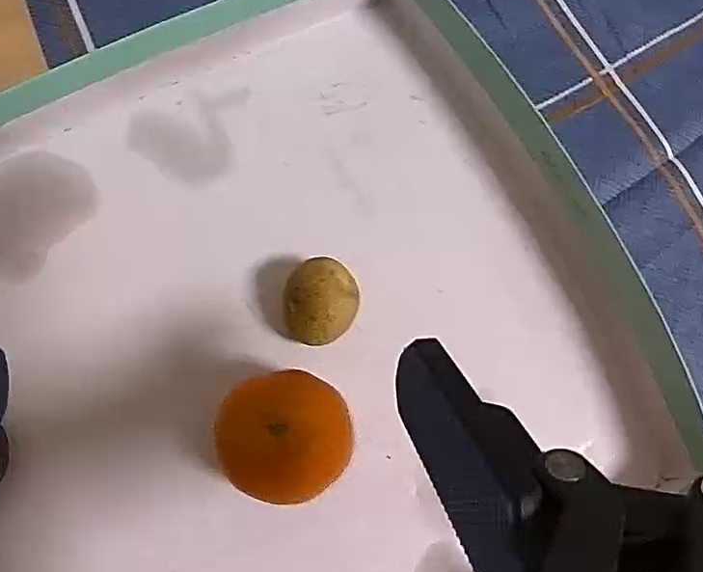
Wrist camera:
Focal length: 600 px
> Give the depth of the surface at (495,152) relative to the camera.
A) 8 inches
B) 5 inches
A
> Need depth of the surface at (574,349) from the camera.
A) 8 inches
B) 24 inches
C) 4 inches
D) 13 inches
A
> Taking depth into account, what's the distance between the surface at (82,23) and the surface at (175,226)?
A) 13 inches
B) 4 inches
C) 7 inches
D) 2 inches
B
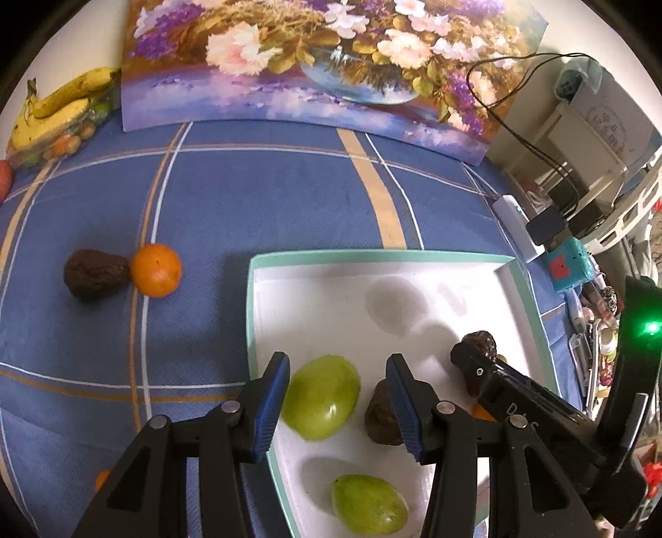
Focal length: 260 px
> Give the depth of the surface at (127,325) relative to the camera.
A) 8 inches
B) 13 inches
C) 5 inches
D) 21 inches
C
> Need depth of the surface at (344,364) from the camera.
A) 4 inches
B) 5 inches
B
> Taking depth into account, what's the distance between the surface at (322,156) and the surface at (471,391)?
A) 6 inches
B) 10 inches
B
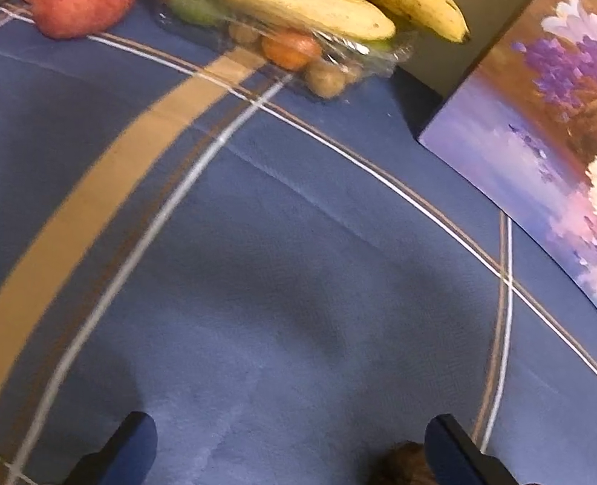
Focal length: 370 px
> Give the depth of the surface at (432,436) relative to the camera.
A) 4 inches
B) 6 inches
A
> Need depth of the surface at (550,320) from the camera.
A) 9 inches
B) 16 inches
C) 5 inches
D) 30 inches
A
> Taking depth into account, what's the distance between the surface at (60,101) and the surface at (109,316)?
A) 8 inches
B) 5 inches
B
